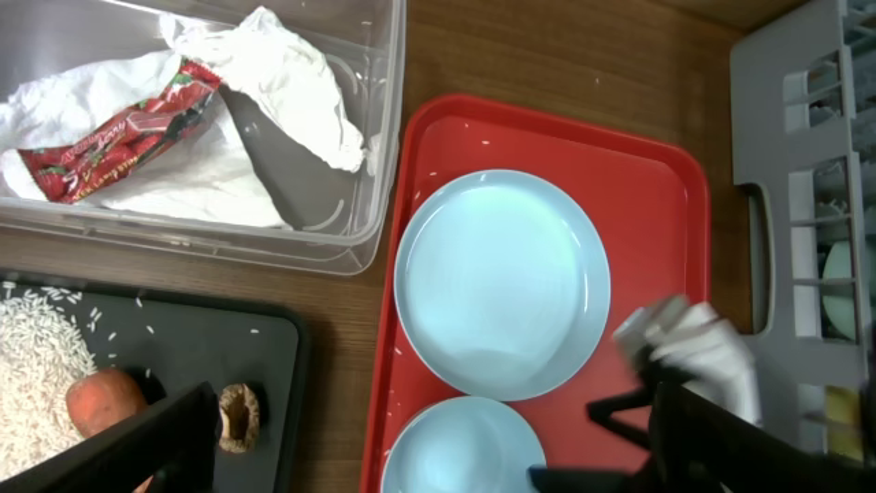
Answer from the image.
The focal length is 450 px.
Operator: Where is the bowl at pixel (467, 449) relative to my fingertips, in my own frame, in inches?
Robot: right by 0.9, down by 8.6, forward by 6.6
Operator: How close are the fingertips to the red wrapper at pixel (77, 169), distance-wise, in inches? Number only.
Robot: 11.9
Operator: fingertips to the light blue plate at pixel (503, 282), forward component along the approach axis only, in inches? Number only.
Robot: 9.9
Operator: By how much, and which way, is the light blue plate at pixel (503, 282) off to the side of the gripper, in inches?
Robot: right by 2.1
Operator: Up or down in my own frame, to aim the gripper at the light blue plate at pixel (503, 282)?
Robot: down
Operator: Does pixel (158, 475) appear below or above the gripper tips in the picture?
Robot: below
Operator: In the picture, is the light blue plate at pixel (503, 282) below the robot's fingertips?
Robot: no
